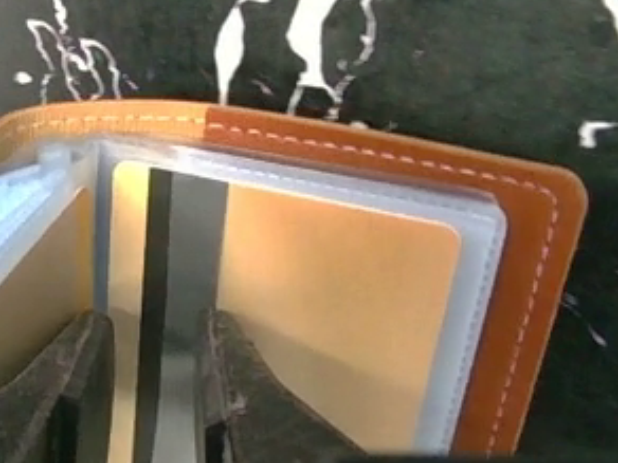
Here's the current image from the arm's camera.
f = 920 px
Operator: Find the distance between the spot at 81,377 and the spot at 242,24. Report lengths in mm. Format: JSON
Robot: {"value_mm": 70}
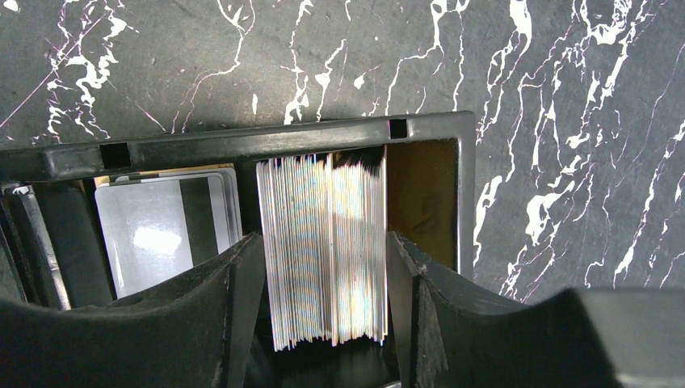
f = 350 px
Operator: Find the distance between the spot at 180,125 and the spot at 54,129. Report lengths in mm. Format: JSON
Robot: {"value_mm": 52}
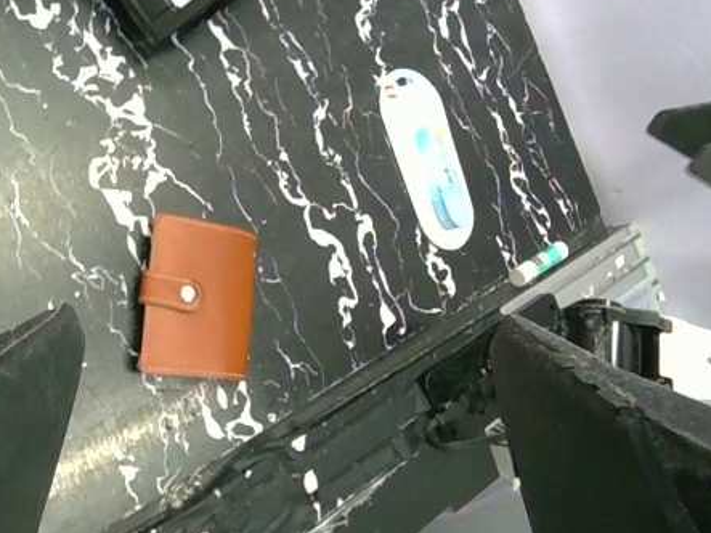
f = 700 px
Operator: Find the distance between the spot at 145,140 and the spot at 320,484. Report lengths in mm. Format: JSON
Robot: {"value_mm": 279}
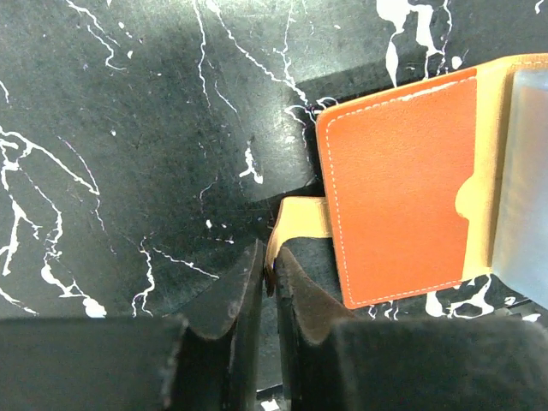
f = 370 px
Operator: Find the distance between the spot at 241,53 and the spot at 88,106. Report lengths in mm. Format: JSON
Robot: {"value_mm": 59}
